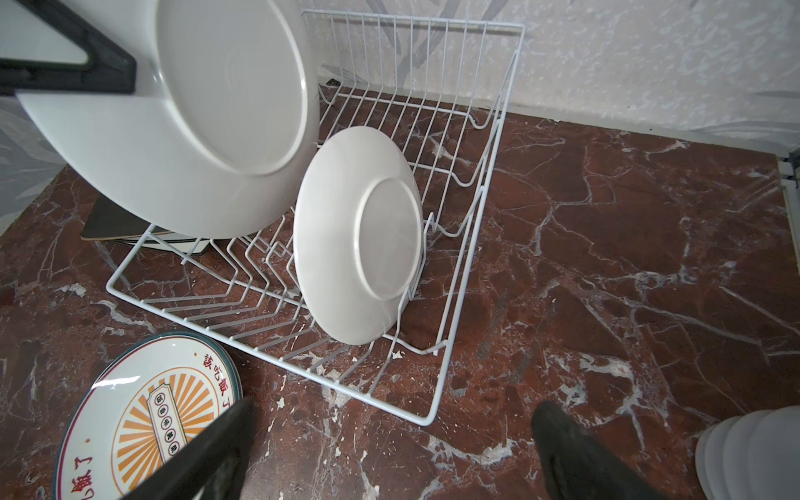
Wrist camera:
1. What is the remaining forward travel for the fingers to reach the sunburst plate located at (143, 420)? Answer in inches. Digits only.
5.8
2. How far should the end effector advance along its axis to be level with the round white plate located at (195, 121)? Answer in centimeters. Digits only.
11.1
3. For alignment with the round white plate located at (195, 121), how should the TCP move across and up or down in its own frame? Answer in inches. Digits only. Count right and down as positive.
(-4.2, -3.1)
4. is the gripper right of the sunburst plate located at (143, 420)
Yes
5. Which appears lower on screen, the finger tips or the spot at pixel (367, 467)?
The spot at pixel (367, 467)
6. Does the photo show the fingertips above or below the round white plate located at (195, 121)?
Below
